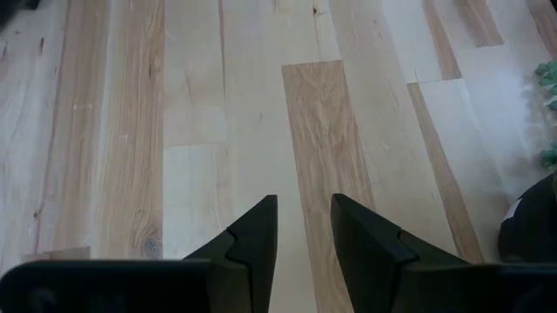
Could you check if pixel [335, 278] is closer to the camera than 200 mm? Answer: yes
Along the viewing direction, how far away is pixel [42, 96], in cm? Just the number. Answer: 20.2
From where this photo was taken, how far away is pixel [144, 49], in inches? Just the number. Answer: 8.5
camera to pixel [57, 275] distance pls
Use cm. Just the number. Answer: 3.4
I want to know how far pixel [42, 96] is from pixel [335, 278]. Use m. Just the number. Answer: 0.239
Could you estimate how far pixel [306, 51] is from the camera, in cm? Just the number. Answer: 21.6
